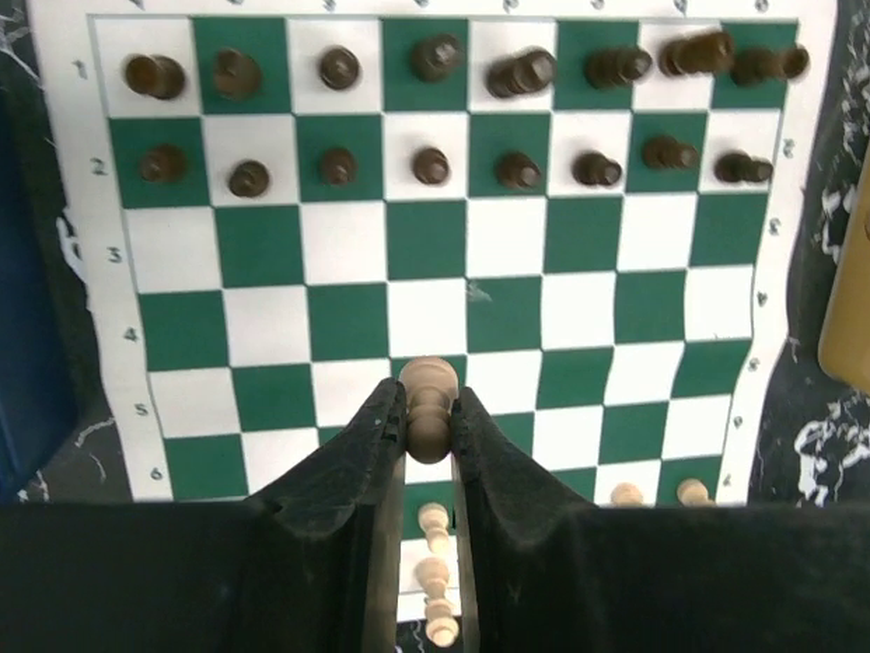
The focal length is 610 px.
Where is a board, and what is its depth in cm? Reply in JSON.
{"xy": [590, 296], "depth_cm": 29.5}
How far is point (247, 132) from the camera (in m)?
0.25
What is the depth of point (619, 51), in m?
0.24
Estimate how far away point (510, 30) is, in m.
0.25
